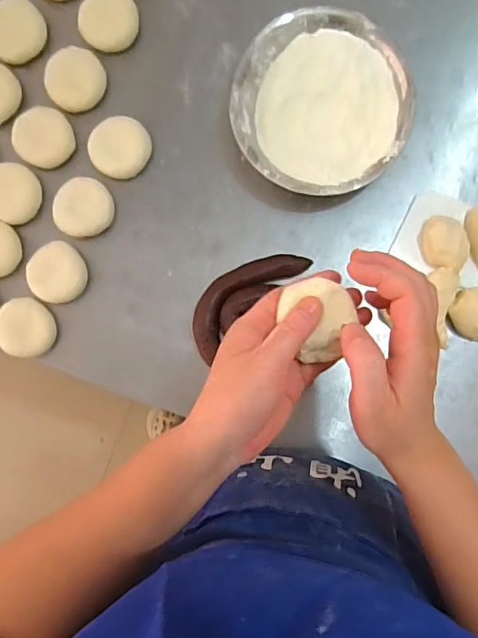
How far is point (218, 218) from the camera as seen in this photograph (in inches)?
23.92

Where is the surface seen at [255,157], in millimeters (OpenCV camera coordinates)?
(19, -169, 564)

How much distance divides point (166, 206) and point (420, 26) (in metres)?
0.36

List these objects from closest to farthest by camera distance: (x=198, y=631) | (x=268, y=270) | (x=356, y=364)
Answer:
(x=198, y=631), (x=356, y=364), (x=268, y=270)

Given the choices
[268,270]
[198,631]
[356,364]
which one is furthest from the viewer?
[268,270]

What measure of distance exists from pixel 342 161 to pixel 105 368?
354mm

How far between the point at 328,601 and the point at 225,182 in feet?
1.61

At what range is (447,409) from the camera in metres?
0.58

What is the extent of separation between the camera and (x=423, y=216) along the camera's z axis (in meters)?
0.59

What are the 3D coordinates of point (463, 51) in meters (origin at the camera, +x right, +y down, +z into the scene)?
(0.263, -0.308, 0.615)

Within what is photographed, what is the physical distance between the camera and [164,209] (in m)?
0.61

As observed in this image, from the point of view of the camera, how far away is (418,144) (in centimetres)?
60.6

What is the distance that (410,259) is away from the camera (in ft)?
1.92

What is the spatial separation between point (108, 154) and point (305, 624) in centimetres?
53.9

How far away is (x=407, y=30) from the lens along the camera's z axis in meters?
0.62

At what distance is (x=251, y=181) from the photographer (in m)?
0.61

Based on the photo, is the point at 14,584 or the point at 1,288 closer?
the point at 14,584

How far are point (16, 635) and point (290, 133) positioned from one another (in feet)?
1.75

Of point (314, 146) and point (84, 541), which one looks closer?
point (84, 541)

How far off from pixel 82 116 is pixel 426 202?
409 millimetres

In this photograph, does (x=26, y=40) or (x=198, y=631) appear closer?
(x=198, y=631)

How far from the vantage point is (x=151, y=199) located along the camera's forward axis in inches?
24.29

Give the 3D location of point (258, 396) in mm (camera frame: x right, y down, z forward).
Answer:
(13, 50, 315)
